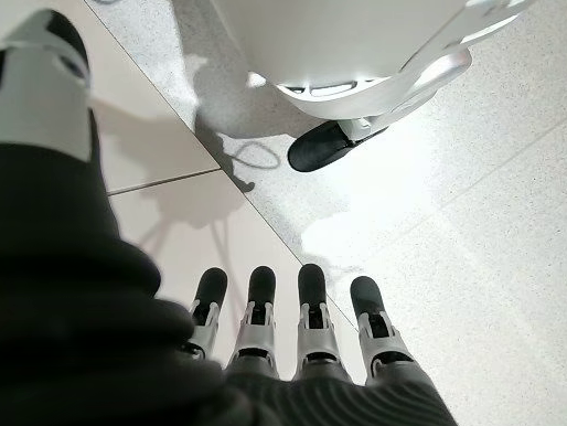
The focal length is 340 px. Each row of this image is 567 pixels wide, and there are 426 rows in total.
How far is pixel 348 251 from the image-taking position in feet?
2.03

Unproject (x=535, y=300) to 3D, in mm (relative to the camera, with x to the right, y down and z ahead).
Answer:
(436, 152, 629)

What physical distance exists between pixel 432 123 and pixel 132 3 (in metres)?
0.52

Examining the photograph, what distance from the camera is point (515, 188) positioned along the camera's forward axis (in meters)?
0.59

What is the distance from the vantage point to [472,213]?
1.976ft

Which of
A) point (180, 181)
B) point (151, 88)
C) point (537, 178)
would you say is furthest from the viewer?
point (537, 178)

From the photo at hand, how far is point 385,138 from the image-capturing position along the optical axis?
0.58 m

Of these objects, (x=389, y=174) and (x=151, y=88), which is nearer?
(x=151, y=88)

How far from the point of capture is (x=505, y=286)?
62.6 cm

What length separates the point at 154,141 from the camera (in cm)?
37.3

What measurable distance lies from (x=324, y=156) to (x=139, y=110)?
28.4cm

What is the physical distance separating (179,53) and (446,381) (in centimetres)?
73.1

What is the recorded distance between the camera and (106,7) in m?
0.55

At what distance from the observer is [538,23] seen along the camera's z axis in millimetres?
545

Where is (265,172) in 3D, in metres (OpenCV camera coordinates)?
(-0.032, -0.070, 0.592)

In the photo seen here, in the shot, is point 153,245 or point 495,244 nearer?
point 153,245

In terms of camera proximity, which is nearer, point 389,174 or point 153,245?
point 153,245

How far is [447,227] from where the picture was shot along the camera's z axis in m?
0.61

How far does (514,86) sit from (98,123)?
0.59 m

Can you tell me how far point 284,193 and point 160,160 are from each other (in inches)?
10.96

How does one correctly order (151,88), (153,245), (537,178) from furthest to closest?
(537,178) → (151,88) → (153,245)

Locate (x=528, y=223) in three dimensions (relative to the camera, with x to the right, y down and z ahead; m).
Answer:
(0.409, 0.017, 0.604)

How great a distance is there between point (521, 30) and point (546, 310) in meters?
0.47
